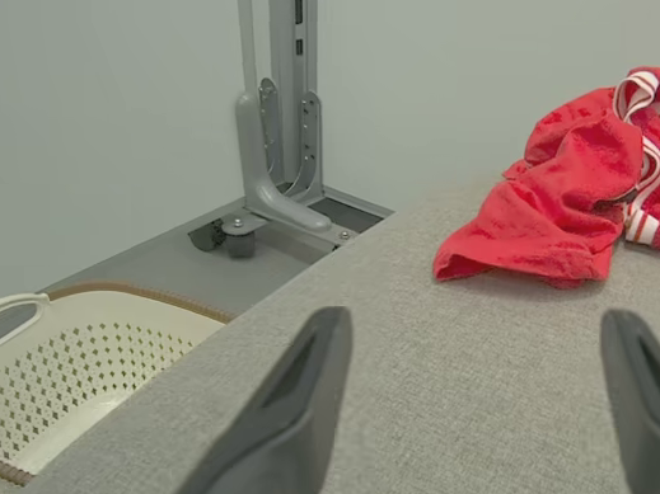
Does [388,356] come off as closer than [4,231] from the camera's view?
Yes

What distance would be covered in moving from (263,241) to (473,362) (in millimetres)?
803

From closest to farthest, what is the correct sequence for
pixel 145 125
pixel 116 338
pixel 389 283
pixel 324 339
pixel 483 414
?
1. pixel 324 339
2. pixel 483 414
3. pixel 389 283
4. pixel 116 338
5. pixel 145 125

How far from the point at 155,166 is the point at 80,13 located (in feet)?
0.687

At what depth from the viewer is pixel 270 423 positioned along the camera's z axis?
8.2cm

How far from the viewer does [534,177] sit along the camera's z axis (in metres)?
0.381

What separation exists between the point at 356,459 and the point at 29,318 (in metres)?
0.543

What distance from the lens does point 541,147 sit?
17.52 inches

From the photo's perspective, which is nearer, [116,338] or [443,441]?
[443,441]

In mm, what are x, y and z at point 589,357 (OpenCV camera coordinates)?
(131, 56, 295)

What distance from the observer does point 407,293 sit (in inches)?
14.06

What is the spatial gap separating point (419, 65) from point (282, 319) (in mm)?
657

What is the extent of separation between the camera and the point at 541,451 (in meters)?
0.248

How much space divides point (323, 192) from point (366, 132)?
6.14 inches

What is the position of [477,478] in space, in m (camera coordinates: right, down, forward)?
(0.059, 0.094, 0.241)

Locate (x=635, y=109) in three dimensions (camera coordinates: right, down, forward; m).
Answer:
(0.218, -0.101, 0.422)

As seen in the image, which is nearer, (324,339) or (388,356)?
(324,339)

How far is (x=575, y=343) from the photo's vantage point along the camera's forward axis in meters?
0.304

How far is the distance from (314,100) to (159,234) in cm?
32.9

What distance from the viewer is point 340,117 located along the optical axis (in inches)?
41.10

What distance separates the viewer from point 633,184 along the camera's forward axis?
1.219ft

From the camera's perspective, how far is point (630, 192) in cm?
39.5

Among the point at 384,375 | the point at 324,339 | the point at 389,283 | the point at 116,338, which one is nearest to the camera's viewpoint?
the point at 324,339
